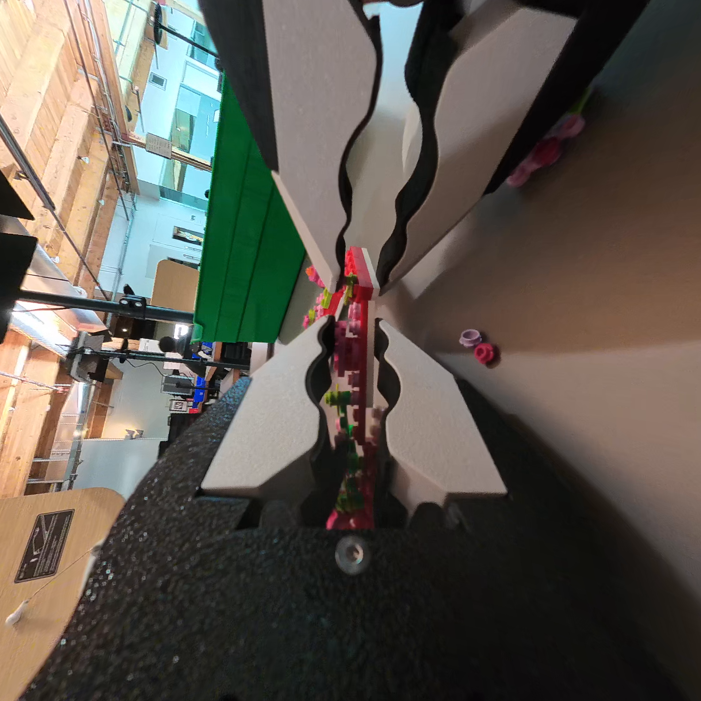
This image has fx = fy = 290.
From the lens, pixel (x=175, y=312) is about 0.54 m away.
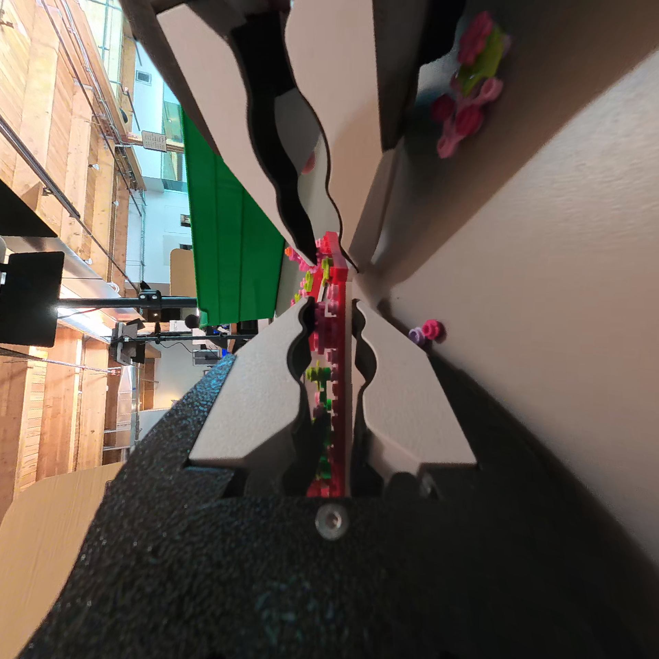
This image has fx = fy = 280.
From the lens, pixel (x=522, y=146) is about 0.08 m away.
